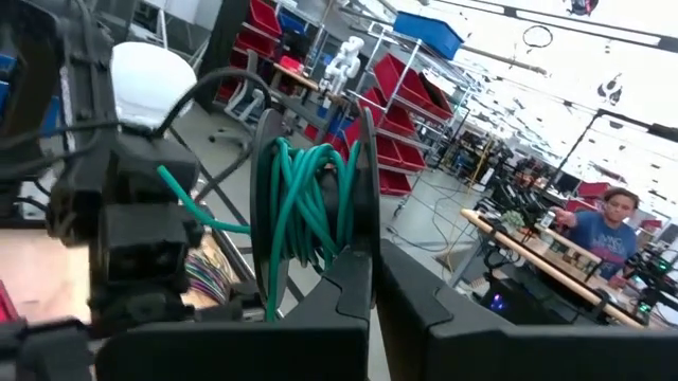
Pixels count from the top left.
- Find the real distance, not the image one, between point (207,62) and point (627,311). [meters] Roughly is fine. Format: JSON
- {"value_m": 4.7}
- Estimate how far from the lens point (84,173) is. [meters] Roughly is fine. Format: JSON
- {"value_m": 0.3}
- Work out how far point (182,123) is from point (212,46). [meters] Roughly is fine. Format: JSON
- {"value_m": 1.2}
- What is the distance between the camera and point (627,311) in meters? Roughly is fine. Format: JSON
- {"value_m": 1.8}
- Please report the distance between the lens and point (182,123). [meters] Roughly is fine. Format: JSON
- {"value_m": 3.7}
